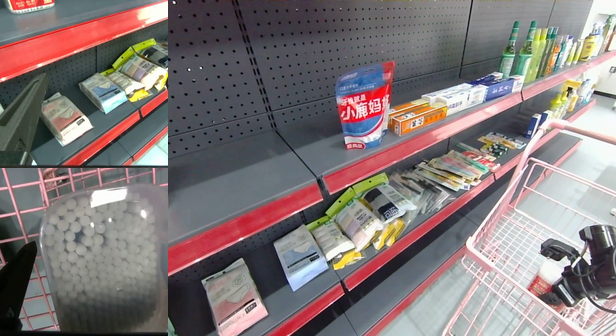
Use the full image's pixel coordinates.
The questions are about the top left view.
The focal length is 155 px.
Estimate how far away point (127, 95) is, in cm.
68.2
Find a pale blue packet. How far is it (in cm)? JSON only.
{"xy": [103, 93], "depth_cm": 65.2}
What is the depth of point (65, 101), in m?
0.646
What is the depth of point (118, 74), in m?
0.765
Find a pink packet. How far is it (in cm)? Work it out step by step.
Position in the image: (64, 122)
Endpoints: (48, 128), (77, 108)
Span in the image = sqrt((77 - 48)**2 + (128 - 108)**2) = 35 px
Real span ~ 13.0 cm
Distance from the camera = focal length * real span / span in the image = 155 * 13.0 / 35 = 57.6 cm
